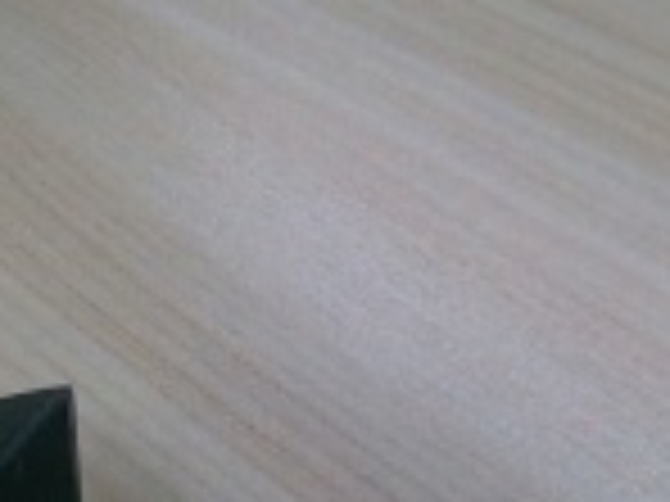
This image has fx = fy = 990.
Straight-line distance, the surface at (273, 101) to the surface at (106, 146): 2.4 cm.
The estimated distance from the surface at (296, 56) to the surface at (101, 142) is 3.0 cm.
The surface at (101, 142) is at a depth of 13.8 cm.
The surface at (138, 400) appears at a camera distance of 11.6 cm.
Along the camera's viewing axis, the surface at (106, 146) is 13.7 cm out.
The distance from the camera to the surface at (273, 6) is 15.2 cm.
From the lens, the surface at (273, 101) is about 14.1 cm away.
